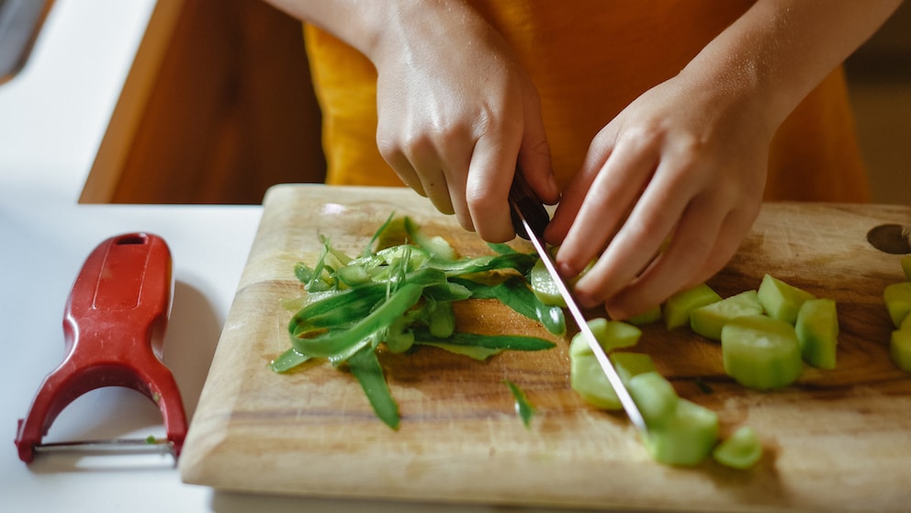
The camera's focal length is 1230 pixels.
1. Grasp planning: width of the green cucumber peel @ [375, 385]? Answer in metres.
approximately 0.012 m
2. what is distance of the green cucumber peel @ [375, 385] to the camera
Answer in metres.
approximately 0.621 m
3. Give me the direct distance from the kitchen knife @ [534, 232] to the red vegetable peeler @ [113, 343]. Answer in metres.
approximately 0.225 m
